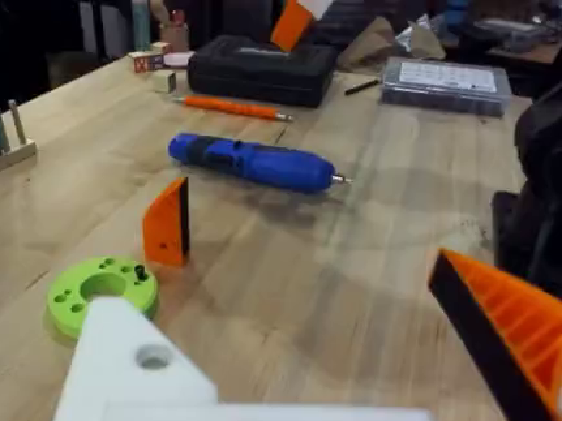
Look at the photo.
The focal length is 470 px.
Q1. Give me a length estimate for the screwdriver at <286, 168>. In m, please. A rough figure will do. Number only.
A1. 0.23

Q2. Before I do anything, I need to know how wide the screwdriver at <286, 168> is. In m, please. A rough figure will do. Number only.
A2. 0.04

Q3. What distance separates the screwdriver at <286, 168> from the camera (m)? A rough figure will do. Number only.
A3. 0.54

